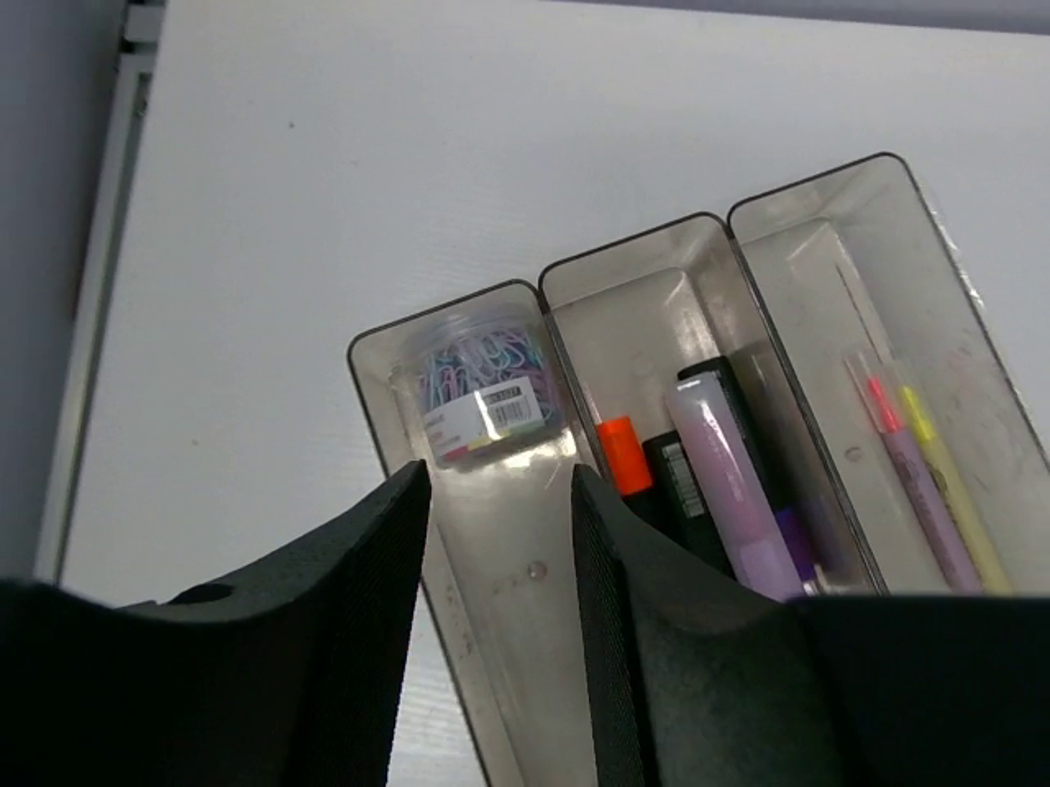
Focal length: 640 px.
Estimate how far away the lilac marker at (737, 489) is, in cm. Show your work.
Physical size ≈ 2.4 cm
Edge pixels: (706, 502), (761, 480)
Size in the image = √((761 - 706)² + (502 - 480)²) = 59 px
Depth = focal length × physical size / size in the image = 640 × 2.4 / 59 = 26.0 cm
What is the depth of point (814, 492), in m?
0.27
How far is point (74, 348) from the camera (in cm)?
32.5
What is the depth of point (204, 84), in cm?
32.8
